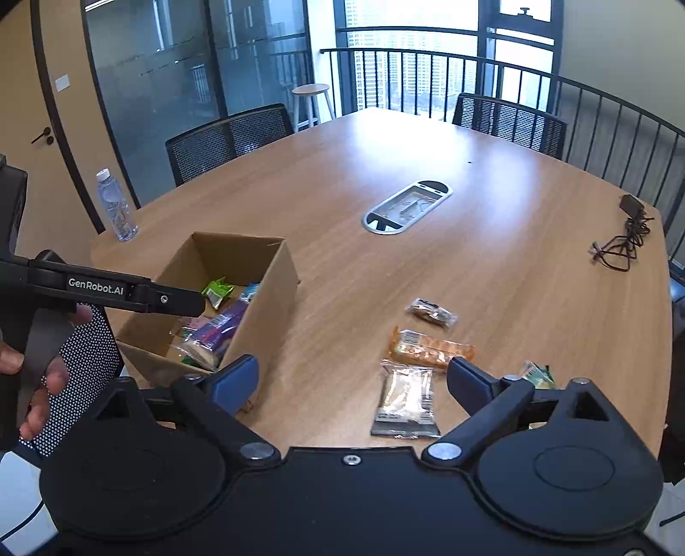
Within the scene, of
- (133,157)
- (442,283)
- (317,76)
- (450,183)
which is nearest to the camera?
(442,283)

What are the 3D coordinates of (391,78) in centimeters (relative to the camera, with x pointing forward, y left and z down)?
(193.3, -28.2, -145.5)

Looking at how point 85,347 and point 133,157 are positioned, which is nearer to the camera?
point 85,347

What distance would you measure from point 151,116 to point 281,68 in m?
1.121

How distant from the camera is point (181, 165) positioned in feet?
3.003

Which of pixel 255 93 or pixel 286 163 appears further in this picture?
pixel 255 93

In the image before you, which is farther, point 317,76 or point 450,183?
point 317,76

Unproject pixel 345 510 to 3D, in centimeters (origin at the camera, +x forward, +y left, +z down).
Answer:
(4.2, 0.1, 3.7)

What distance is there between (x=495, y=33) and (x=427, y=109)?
0.746 m

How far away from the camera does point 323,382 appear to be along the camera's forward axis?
0.369 m

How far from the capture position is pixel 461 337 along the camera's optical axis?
1.327 ft

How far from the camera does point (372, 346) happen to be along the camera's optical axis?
404 mm

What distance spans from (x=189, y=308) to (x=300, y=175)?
2.081 ft

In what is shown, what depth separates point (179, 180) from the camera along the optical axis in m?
0.928

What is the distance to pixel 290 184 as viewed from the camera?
0.739m

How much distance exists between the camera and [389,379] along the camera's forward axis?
0.347 metres

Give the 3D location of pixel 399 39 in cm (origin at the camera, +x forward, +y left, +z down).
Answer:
(185.2, -35.8, -180.8)

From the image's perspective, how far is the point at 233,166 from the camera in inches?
34.05

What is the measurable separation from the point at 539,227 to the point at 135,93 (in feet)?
7.222

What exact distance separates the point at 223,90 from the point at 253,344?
222.6 centimetres

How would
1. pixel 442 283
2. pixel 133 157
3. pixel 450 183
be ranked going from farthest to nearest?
pixel 133 157 > pixel 450 183 > pixel 442 283

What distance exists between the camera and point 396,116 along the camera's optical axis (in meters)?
1.105

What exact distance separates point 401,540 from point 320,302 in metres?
0.432
